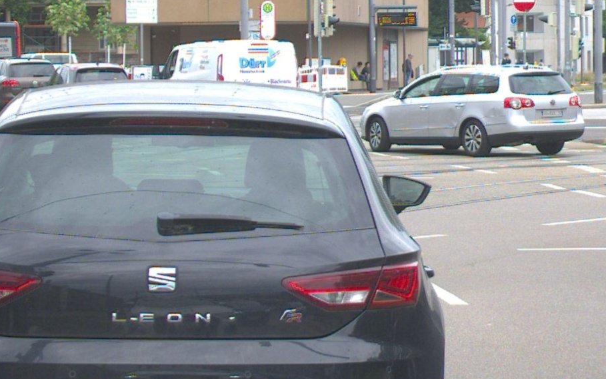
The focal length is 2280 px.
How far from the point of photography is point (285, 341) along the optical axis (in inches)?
249

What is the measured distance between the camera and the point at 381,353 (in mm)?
6658

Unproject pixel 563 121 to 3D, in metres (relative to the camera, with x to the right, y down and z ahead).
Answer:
(4.20, -1.09, 36.78)

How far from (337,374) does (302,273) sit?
296 mm

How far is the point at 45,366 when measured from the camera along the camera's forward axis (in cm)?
636

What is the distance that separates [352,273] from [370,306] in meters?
0.11

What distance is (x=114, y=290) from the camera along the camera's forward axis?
6.39 m

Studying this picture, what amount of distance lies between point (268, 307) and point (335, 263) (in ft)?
0.75

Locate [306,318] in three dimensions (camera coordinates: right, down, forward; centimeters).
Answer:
(1, 36, 641)

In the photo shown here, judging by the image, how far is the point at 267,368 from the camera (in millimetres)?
6351

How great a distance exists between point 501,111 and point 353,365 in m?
31.0

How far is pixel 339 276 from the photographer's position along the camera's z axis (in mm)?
6378

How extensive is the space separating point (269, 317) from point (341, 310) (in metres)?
0.25

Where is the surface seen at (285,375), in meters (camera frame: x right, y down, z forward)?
(-0.05, 0.51, 6.30)

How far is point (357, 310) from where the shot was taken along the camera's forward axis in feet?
21.2

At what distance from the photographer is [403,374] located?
21.2ft

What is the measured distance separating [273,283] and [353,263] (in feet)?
0.75

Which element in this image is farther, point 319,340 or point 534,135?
point 534,135

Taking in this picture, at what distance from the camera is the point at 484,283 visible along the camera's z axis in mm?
15721

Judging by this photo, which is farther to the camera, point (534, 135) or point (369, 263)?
point (534, 135)
